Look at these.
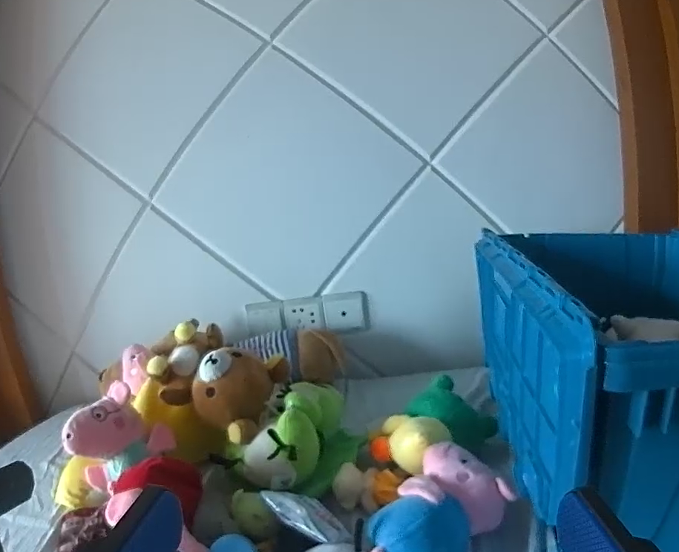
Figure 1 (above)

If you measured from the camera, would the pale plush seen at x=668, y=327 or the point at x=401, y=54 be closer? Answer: the pale plush seen at x=668, y=327
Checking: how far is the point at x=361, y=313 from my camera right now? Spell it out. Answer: ninety-eight centimetres
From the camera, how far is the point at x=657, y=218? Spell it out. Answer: eighty-one centimetres
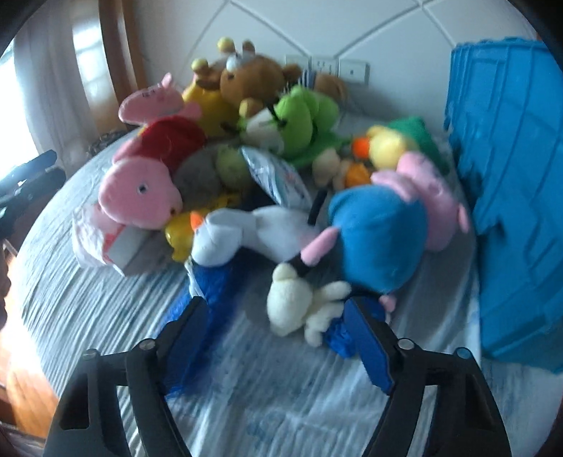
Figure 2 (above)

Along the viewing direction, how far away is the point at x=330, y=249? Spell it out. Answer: eighteen centimetres
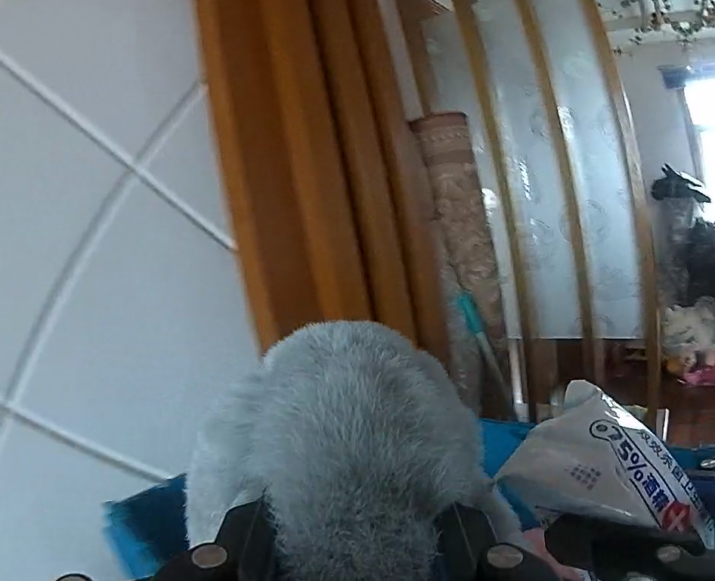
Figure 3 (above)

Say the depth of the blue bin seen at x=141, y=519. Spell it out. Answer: forty-eight centimetres
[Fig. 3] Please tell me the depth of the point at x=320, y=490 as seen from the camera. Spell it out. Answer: ten centimetres
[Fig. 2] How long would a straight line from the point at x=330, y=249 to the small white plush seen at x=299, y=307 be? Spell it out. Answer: five centimetres
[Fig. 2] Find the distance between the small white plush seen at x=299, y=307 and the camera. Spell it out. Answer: seventeen centimetres
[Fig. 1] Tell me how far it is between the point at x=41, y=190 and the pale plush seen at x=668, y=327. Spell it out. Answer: one hundred twenty-seven centimetres
